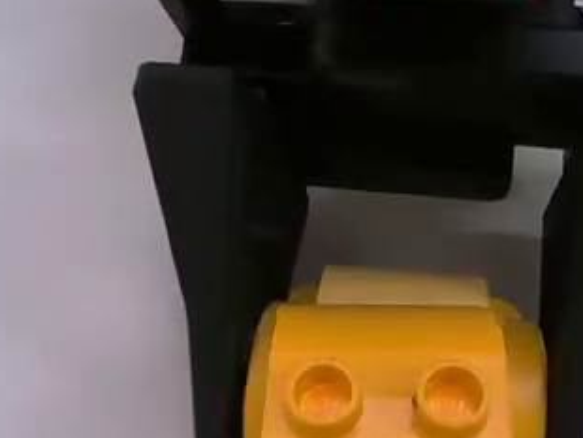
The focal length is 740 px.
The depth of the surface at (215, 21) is 13.9 cm.
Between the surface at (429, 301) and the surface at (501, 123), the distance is 3.8 cm.
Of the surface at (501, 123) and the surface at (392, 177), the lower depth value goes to the surface at (501, 123).
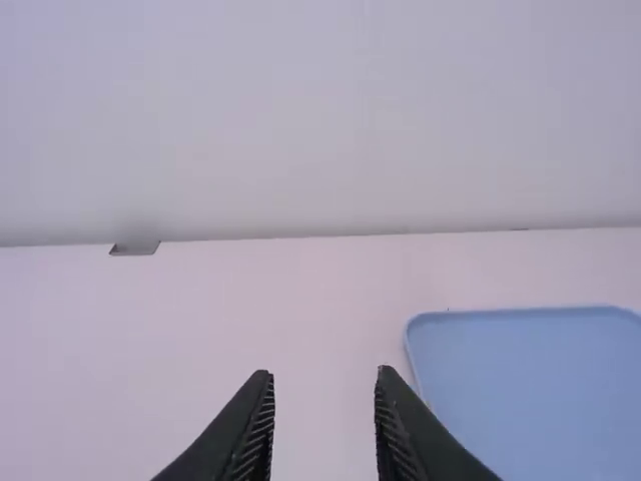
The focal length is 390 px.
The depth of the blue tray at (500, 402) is 35.5 cm.
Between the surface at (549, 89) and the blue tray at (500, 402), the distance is 38.7 cm.
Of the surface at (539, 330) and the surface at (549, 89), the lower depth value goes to the surface at (539, 330).
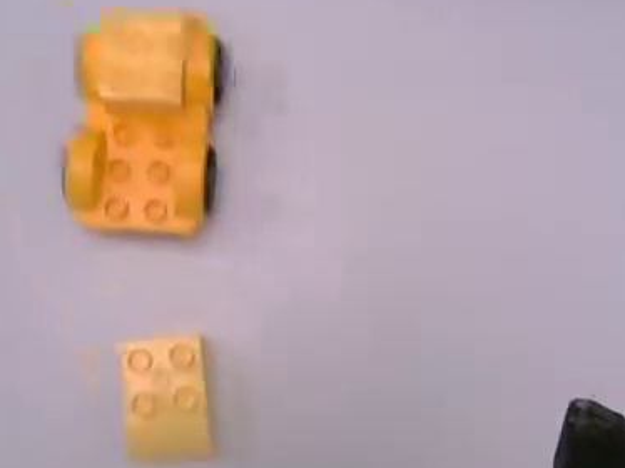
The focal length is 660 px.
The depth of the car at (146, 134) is 26.4 cm.
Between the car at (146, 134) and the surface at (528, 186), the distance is 16.7 cm.
